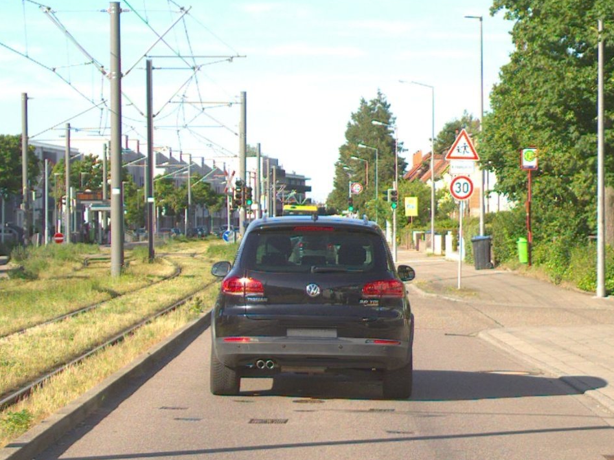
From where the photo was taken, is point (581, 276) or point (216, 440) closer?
point (216, 440)

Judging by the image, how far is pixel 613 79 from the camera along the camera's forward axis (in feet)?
164

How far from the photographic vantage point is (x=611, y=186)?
2364 inches

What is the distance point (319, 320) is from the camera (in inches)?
753

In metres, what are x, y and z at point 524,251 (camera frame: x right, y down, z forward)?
(6.89, 0.68, 70.21)

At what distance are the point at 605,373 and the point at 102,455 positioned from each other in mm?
10380

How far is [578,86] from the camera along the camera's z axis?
49958mm

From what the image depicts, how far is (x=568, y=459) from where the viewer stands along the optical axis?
15.0m

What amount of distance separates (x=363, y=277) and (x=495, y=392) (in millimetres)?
2842

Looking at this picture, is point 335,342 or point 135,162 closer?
point 335,342

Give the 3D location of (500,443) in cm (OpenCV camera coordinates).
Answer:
(142, 156, 1629)

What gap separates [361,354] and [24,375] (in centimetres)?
396

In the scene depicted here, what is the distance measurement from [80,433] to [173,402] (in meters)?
3.37

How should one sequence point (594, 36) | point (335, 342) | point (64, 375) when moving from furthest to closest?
1. point (594, 36)
2. point (64, 375)
3. point (335, 342)

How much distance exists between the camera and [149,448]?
15429 mm

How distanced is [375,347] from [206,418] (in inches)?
76.4

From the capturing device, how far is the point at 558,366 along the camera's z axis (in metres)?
26.1

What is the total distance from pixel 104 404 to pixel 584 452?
4246mm

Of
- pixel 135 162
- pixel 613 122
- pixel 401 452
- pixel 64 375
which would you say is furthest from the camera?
pixel 135 162

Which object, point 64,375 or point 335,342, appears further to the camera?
point 64,375

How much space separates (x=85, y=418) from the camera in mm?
16364

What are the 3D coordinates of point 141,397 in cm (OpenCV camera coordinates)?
(-148, 149, 1991)

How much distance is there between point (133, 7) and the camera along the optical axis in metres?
57.2
